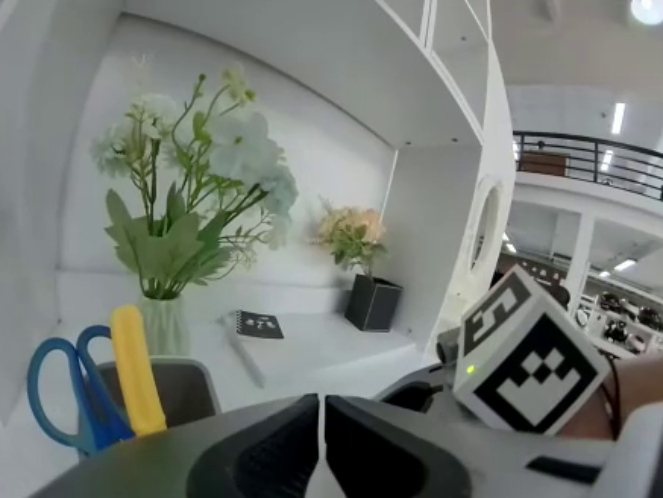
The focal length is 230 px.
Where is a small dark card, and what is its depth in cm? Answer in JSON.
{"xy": [252, 324], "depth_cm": 39.6}
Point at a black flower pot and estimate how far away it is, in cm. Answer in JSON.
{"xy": [373, 299], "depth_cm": 51.7}
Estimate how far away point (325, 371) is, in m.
0.336
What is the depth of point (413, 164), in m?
0.553
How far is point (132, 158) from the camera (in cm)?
12.9
